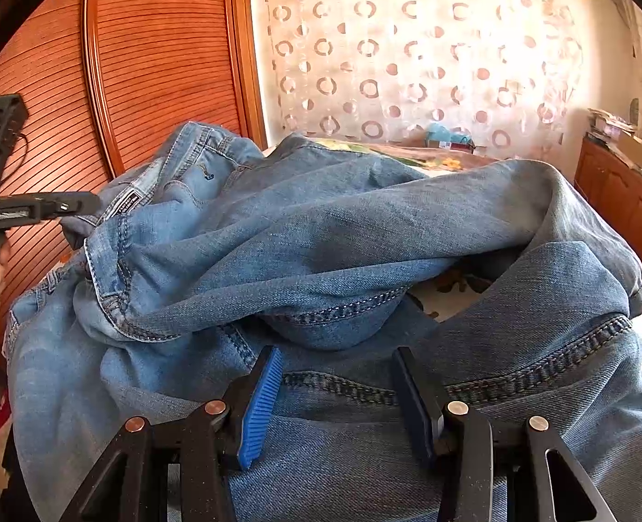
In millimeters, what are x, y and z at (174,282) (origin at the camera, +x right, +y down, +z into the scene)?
(-96, 12, 174)

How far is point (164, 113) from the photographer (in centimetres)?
78.4

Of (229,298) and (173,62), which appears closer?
(229,298)

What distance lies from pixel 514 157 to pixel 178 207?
2095mm

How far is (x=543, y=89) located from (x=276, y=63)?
1896 millimetres

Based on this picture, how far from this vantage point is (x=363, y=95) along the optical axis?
70.72 inches

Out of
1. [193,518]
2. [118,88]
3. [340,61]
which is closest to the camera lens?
[193,518]

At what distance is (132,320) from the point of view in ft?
0.49

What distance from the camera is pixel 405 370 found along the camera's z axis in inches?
3.72

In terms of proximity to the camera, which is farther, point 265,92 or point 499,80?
point 265,92

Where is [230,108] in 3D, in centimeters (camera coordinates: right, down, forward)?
(-39.1, -66.9, 110.3)

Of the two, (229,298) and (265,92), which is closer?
(229,298)

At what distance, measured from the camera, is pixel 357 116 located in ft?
6.26

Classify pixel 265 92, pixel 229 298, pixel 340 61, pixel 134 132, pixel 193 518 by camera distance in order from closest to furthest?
pixel 193 518 < pixel 229 298 < pixel 134 132 < pixel 340 61 < pixel 265 92

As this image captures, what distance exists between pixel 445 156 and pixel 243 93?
0.95 meters

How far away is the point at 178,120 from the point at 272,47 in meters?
1.47

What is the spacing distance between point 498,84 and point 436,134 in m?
0.60

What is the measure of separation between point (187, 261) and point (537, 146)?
217.0cm

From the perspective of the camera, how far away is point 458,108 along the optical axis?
1617 mm

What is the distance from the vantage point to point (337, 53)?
1.66 metres

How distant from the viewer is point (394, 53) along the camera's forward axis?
1.54 meters

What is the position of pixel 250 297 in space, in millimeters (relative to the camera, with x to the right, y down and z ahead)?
(-37, 19, 150)

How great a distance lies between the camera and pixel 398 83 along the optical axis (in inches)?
65.51
